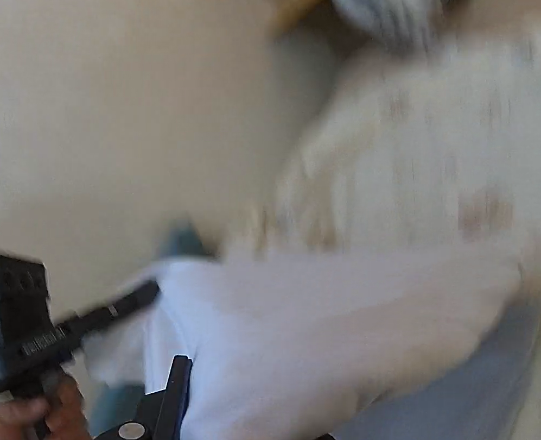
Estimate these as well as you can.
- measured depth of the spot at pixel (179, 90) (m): 0.717
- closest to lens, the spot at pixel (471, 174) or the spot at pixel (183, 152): spot at pixel (471, 174)
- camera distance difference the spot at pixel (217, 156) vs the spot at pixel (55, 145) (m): 0.187
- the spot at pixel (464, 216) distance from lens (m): 0.352
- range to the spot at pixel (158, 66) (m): 0.695
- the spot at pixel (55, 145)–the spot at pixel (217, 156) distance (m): 0.357
